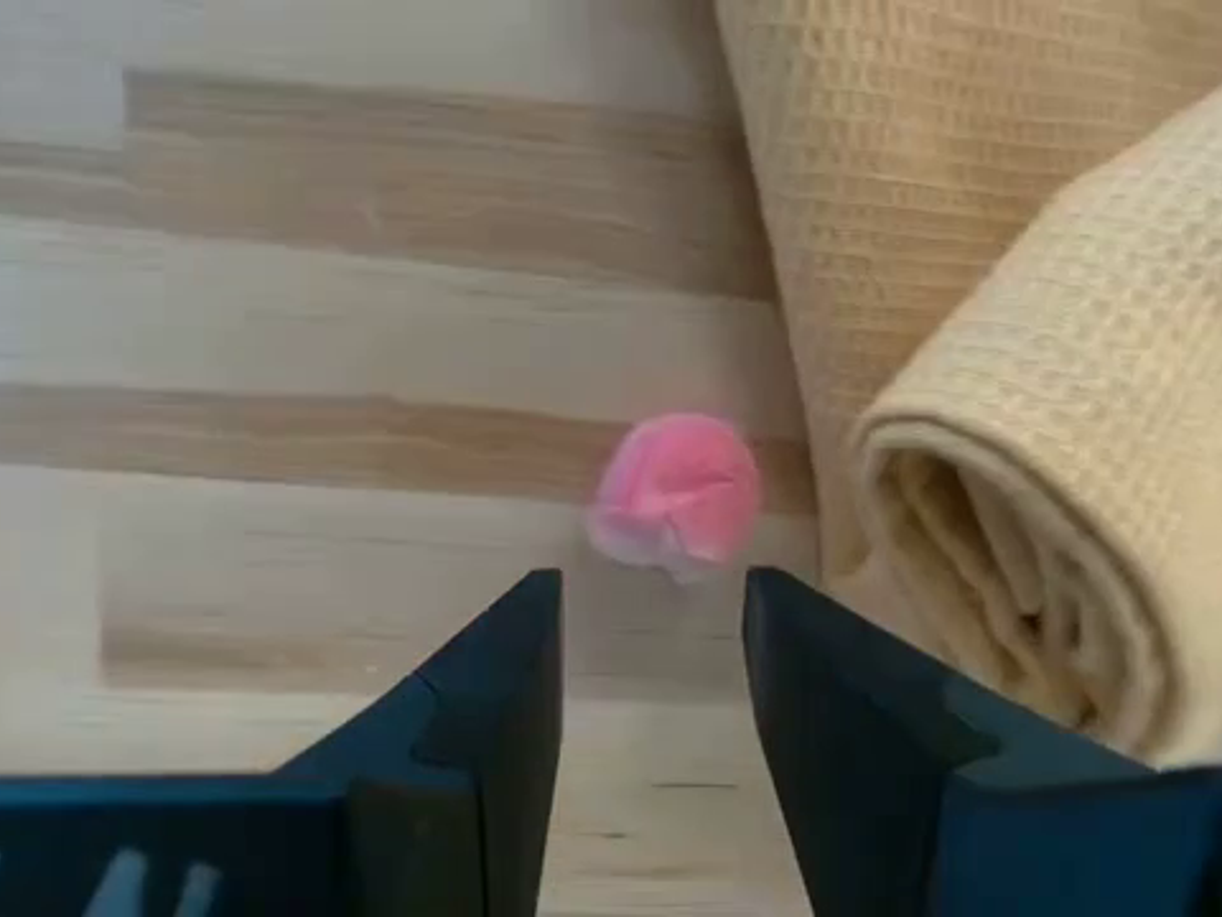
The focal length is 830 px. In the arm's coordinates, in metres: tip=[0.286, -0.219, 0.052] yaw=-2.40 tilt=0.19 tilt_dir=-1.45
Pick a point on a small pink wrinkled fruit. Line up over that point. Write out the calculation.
Small pink wrinkled fruit: at (681, 487)
Going straight down, the gripper lands at: (625, 524)
Error right in the image ≈ 0.010 m
Error up in the image ≈ 0.007 m
Image right, in the arm's axes = (cos(yaw), sin(yaw)) = (cos(-2.40), sin(-2.40)) = (-0.737, -0.675)
Image up, in the arm's axes = (-sin(yaw), cos(yaw)) = (0.675, -0.737)
Move = error right × image right + error up × image up = 0.010 × (-0.737, -0.675) + 0.007 × (0.675, -0.737) = (-0.003, -0.012) m
Goal = tip + move = (0.286, -0.219) + (-0.003, -0.012) = (0.283, -0.231) m
Distance to move = √((-0.003)² + (-0.012)²) = 0.012 m
Lined up already (within 0.02 m)? 0.012 < 0.02, so yes
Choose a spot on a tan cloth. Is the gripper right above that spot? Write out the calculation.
Tan cloth: at (1106, 472)
Going straight down, the gripper lands at: (625, 524)
Error right in the image ≈ 0.055 m
Error up in the image ≈ 0.019 m
Image right, in the arm's axes = (cos(yaw), sin(yaw)) = (cos(-2.40), sin(-2.40)) = (-0.737, -0.675)
Image up, in the arm's axes = (-sin(yaw), cos(yaw)) = (0.675, -0.737)
Move = error right × image right + error up × image up = 0.055 × (-0.737, -0.675) + 0.019 × (0.675, -0.737) = (-0.028, -0.051) m
Goal = tip + move = (0.286, -0.219) + (-0.028, -0.051) = (0.258, -0.270) m
Distance to move = √((-0.028)² + (-0.051)²) = 0.058 m
Lined up (within 0.02 m)? 0.058 ≥ 0.02, so no
